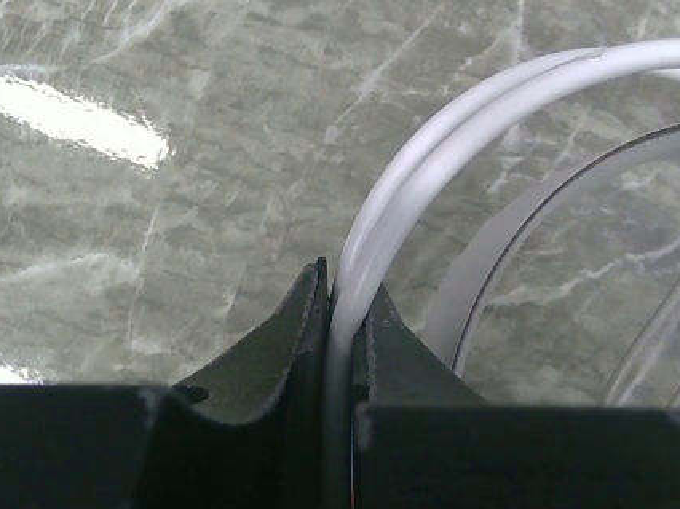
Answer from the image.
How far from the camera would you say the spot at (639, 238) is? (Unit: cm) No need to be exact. 29 centimetres.
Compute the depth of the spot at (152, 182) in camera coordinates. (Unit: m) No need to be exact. Roughly 0.23 metres.
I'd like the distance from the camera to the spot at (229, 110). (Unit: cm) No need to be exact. 24 centimetres.
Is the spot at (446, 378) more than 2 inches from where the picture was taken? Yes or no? yes
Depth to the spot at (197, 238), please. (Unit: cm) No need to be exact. Estimated at 24 centimetres.
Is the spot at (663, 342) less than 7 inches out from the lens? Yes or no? no
